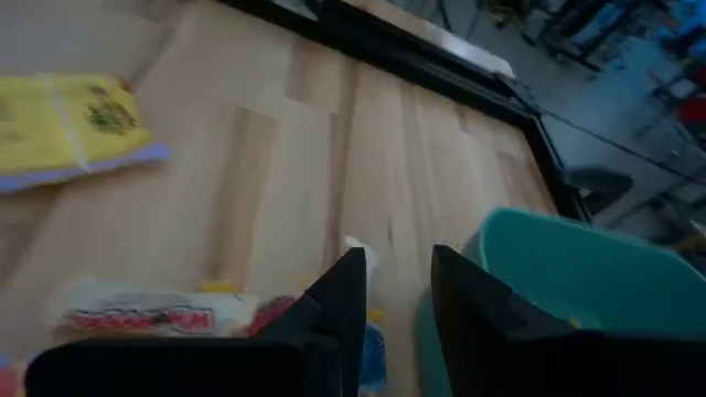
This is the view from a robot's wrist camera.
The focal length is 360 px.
real distance the spot at pixel (223, 301) to the spot at pixel (564, 40) - 496 centimeters.
the yellow packet at (66, 122) depth - 18 centimeters.
real distance the spot at pixel (1, 109) to the yellow packet at (66, 122) - 3 centimeters.
distance the spot at pixel (583, 149) to the spot at pixel (669, 141) - 184 centimeters.
distant one of the spot at pixel (669, 141), the spot at pixel (1, 109) - The spot at pixel (669, 141).
the spot at pixel (564, 40) depth (from camera) - 405 centimeters.
d(the spot at pixel (12, 271), the spot at pixel (503, 55)) - 363 centimeters.
